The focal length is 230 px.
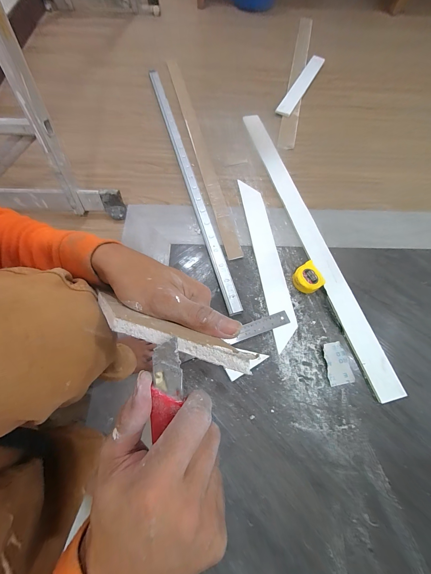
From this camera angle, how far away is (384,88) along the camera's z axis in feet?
3.801

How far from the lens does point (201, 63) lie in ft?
3.852

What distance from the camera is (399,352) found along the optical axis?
2.025ft

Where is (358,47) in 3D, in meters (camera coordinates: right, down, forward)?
(0.812, -1.358, 1.290)

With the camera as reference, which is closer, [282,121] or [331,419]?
[331,419]

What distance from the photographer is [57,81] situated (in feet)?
3.437

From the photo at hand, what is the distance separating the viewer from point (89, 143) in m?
0.935

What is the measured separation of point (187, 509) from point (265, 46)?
1.863 meters

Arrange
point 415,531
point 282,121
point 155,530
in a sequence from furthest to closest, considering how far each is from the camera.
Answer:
point 282,121
point 415,531
point 155,530

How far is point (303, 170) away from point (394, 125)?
0.567 m

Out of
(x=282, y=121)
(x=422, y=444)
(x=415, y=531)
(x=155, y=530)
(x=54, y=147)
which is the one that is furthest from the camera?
(x=282, y=121)

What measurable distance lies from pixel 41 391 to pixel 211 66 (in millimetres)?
1604

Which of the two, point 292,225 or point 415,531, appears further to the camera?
point 292,225

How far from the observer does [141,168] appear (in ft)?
2.792

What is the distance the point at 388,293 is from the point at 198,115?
1042 mm

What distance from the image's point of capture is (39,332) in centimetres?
14.9

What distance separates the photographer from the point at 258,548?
1.482ft

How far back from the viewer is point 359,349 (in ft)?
1.973

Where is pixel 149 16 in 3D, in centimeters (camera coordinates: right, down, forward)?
(-39.6, -163.5, 137.1)

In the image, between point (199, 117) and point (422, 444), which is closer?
point (422, 444)

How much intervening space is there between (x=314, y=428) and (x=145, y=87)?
151.9 centimetres

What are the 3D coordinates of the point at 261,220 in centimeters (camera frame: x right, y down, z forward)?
(15.6, -22.6, 76.7)

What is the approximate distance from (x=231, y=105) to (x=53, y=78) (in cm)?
83.9
